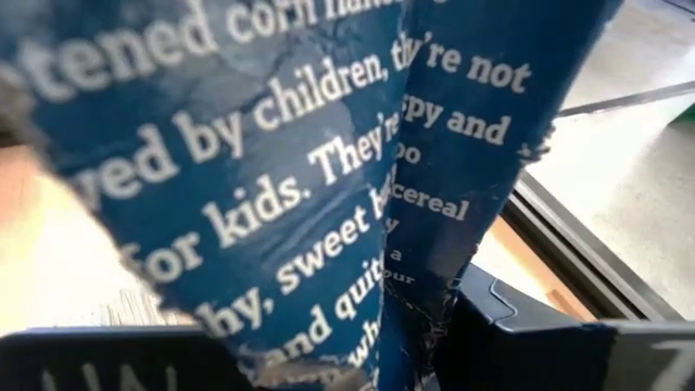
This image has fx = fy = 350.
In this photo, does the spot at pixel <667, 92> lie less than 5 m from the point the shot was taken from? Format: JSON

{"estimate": true}

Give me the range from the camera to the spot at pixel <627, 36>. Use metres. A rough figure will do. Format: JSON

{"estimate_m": 2.9}

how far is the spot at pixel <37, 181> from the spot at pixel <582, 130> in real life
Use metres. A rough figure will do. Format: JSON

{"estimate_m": 2.3}

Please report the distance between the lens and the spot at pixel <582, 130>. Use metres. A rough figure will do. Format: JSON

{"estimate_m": 1.9}

